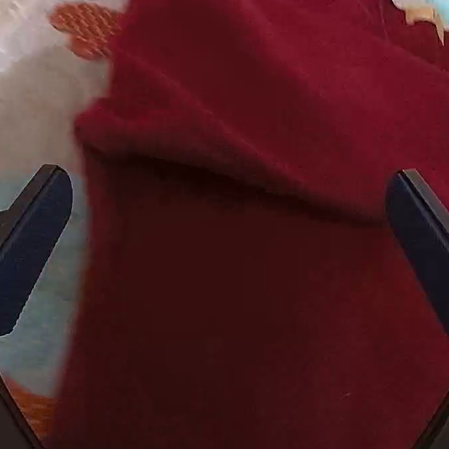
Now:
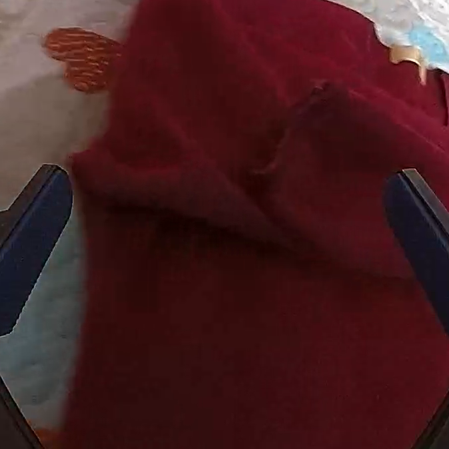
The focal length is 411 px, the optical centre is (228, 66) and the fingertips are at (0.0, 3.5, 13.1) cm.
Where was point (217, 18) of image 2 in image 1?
out of view
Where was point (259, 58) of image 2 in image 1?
[266, 22]
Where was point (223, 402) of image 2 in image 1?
[229, 369]
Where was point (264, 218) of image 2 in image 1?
[273, 176]
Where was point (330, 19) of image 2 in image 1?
out of view
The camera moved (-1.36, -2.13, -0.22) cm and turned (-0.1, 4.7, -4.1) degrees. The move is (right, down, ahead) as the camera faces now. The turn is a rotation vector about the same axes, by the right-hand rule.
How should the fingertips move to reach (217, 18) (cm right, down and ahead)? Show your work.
Match in image 1: out of view, so can't triangulate
Depth by eye ≈ 20.2 cm
Right of the camera = (x - centre x) × depth / focal length = (217 - 228) × 20.2 / 411 = -0.5 cm
Down from the camera = (y - centre y) × depth / focal length = (18 - 66) × 20.2 / 411 = -2.4 cm
From the fingertips = (right, down, depth) - fingertips = (-0.5, -2.4, 20.2) - (0.0, 3.5, 13.1) = (-0.5, -5.9, 7.1) cm
If I closed now, would that point be between the fingertips? no
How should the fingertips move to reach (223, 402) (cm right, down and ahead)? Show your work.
Match in image 1: (229, 369)
Lens distortion: large, but it mostly cancels out here
Without the rotation = (229, 369) rotated by (0.1, -4.7, 4.1) degrees = (173, 368)
Parallax in x = 173 - 223 = -50 px
Pixels from centre = 173 - 228 = -55 px
Depth = (focal length × move right - pixels from centre × move ahead) / parallax = (411 × (-1.36) - (-55) × (-0.22)) / (-50) = (-558.96 - 12.1) / (-50) = -571.06 / (-50) = 11.4 cm
Right of the camera ≈ -0.2 cm
Down from the camera ≈ 12.4 cm
From the fingertips = (right, down, depth) - fingertips = (-0.2, 12.4, 11.4) - (0.0, 3.5, 13.1) = (-0.2, 8.9, -1.7) cm
If I closed now, would that point be between the fingertips? no
